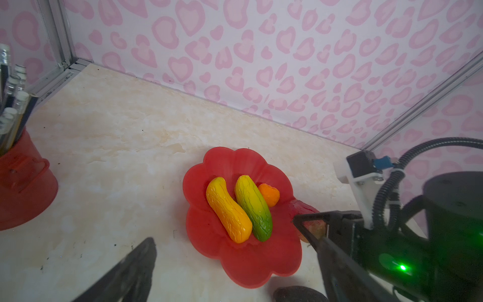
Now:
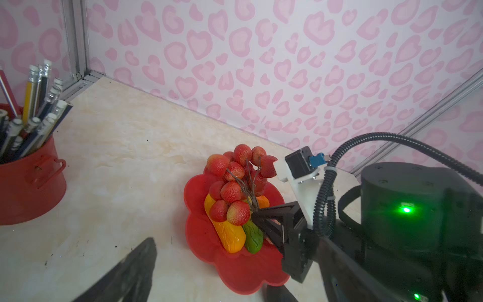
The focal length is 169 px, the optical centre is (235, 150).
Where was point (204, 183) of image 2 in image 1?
[205, 173]
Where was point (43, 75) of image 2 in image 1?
[2, 63]
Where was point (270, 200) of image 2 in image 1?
[277, 185]
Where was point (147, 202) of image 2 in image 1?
[145, 196]
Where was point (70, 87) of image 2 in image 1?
[56, 78]
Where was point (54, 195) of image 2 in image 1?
[43, 196]
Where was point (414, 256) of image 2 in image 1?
moved
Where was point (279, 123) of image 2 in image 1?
[284, 102]
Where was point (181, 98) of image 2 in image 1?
[176, 82]
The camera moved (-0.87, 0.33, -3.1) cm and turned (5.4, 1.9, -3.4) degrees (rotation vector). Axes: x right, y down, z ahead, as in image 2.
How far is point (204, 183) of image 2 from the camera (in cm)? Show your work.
Same point in image 1: (205, 173)
Lens distortion: small
With the camera's turn undone = (205, 173) rotated by (-5.4, -1.9, 3.4) degrees = (197, 188)
Disparity in x = 197 - 204 = -7 px, too small to triangulate
Depth ≈ 36.7 cm
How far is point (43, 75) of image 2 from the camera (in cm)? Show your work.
Same point in image 1: (2, 63)
Lens distortion: small, but non-square pixels can throw off triangulation
Depth ≈ 20.5 cm
